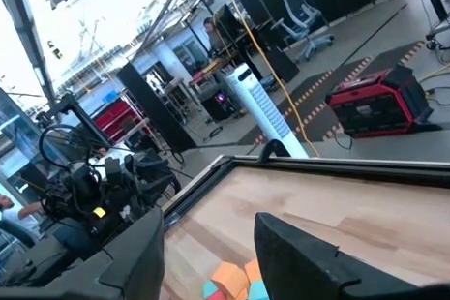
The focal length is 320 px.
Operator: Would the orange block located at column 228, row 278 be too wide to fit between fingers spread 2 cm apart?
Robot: Yep
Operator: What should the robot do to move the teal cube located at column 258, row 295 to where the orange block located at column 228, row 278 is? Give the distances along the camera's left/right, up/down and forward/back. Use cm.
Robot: left by 3.2 / up by 1.4 / forward by 2.0
